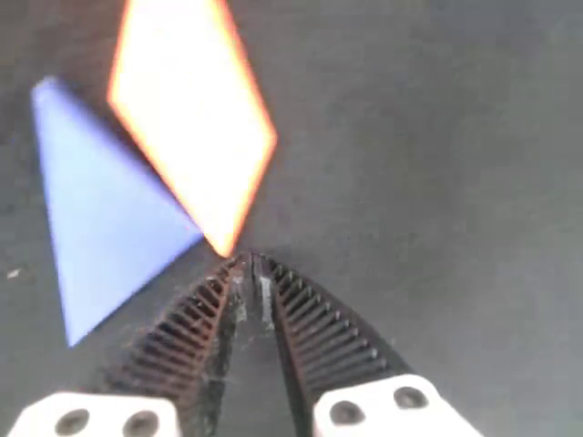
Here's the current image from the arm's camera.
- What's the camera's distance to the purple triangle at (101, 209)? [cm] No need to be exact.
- 10 centimeters
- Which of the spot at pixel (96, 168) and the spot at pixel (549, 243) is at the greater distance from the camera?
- the spot at pixel (549, 243)
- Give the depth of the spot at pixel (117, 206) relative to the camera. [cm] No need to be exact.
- 11 centimeters
